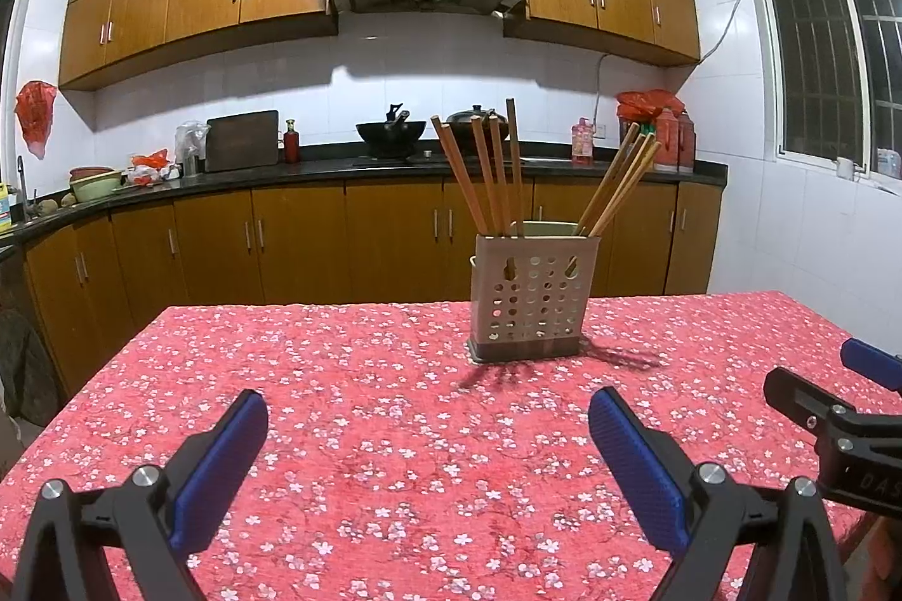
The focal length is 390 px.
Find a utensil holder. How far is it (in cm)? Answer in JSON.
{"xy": [531, 285], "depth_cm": 40.2}
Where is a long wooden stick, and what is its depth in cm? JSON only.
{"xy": [447, 136], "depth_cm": 30.7}
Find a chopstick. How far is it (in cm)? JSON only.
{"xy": [612, 176], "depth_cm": 34.0}
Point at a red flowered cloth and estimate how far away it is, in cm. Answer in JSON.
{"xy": [429, 514], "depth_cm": 23.7}
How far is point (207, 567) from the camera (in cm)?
17.2
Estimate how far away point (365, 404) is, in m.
0.357
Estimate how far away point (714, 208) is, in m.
1.682
